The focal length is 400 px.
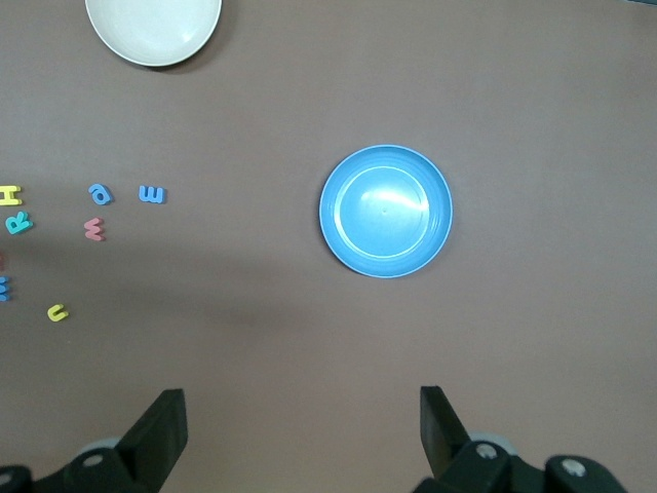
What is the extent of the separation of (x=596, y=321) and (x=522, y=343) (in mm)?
123

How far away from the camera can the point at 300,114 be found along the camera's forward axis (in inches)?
23.73

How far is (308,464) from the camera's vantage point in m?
0.652

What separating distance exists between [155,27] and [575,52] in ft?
2.070

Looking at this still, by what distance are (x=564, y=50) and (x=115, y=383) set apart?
2.866ft

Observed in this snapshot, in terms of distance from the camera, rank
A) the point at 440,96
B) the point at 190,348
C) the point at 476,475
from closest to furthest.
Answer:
the point at 476,475
the point at 440,96
the point at 190,348

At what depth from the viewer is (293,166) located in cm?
60.9

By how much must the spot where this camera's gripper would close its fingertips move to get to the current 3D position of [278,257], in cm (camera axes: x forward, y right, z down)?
(45.8, -7.0, -4.5)

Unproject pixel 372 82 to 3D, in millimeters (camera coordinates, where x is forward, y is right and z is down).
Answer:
(598, 63, -250)

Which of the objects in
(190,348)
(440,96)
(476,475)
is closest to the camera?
(476,475)

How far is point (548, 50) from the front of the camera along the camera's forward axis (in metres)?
0.591

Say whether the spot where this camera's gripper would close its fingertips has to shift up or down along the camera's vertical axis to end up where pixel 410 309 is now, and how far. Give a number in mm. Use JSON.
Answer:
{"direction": "down", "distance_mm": 37}

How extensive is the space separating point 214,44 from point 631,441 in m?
0.911

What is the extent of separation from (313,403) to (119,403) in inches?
12.54

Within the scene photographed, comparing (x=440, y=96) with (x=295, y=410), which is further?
(x=295, y=410)

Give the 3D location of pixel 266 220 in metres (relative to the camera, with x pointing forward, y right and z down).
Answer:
(0.617, -0.100, -0.043)

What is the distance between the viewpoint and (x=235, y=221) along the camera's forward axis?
617 millimetres

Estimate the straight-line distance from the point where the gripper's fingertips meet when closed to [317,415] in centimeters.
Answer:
52.5

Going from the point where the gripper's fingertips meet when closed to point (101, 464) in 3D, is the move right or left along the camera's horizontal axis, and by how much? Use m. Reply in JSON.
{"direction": "left", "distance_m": 0.048}

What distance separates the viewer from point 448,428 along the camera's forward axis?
0.117m

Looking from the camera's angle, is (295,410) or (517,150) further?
(295,410)

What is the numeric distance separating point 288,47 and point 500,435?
69.8 centimetres

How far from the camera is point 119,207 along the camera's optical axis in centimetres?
61.7

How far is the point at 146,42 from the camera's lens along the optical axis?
590 millimetres

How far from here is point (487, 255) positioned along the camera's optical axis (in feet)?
2.025

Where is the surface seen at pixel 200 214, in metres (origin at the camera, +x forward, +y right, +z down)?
(0.617, -0.202, -0.053)

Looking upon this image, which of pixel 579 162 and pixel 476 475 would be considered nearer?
pixel 476 475
